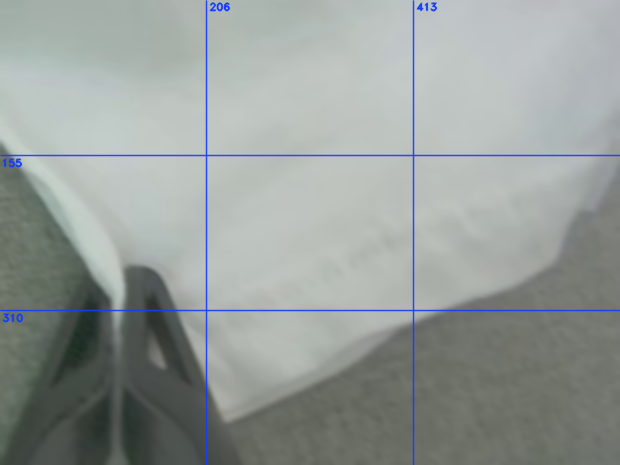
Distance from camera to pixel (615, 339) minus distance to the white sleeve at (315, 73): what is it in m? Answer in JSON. {"value_m": 0.031}
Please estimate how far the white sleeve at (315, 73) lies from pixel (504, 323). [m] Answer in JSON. {"value_m": 0.062}
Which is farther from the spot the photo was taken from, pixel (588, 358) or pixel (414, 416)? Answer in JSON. {"value": "pixel (588, 358)"}
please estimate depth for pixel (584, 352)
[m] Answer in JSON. {"value_m": 0.147}
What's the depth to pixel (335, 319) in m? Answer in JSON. {"value_m": 0.109}
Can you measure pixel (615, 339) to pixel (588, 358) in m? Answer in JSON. {"value_m": 0.010}
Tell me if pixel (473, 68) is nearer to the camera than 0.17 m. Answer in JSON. {"value": true}
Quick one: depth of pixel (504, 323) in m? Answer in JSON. {"value_m": 0.139}
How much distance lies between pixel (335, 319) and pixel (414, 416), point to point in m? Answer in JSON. {"value_m": 0.025}
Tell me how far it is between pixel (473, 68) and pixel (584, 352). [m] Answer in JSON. {"value_m": 0.062}
